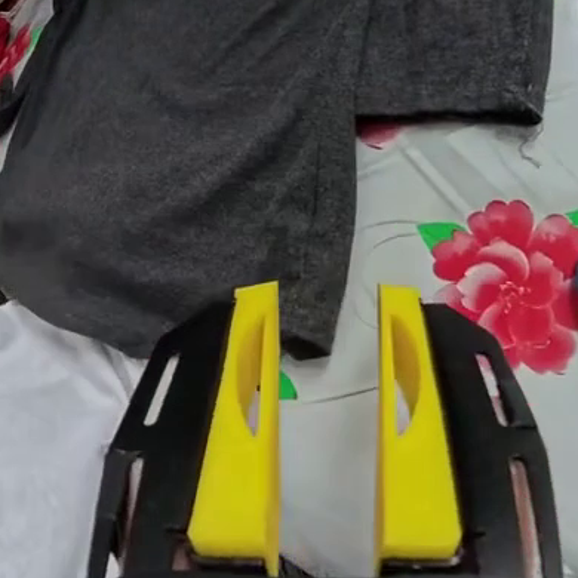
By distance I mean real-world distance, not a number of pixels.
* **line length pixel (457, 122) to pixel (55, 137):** 40.4 cm
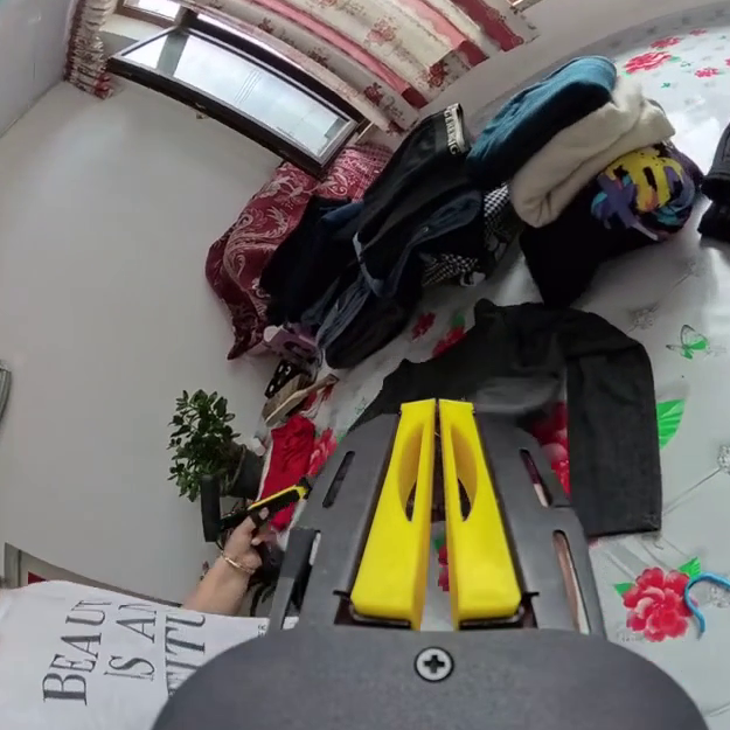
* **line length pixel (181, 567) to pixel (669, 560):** 178.6 cm
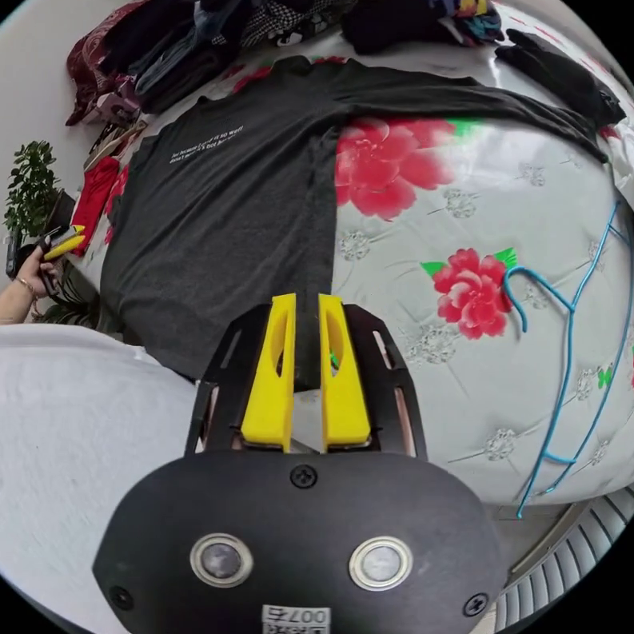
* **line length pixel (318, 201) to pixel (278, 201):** 5.2 cm
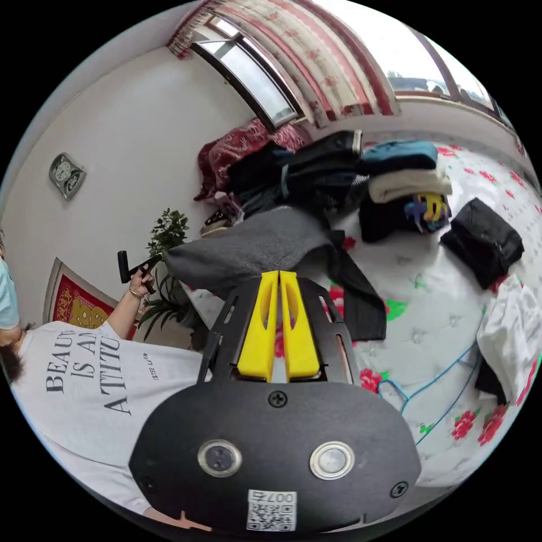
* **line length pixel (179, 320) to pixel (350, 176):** 168.6 cm
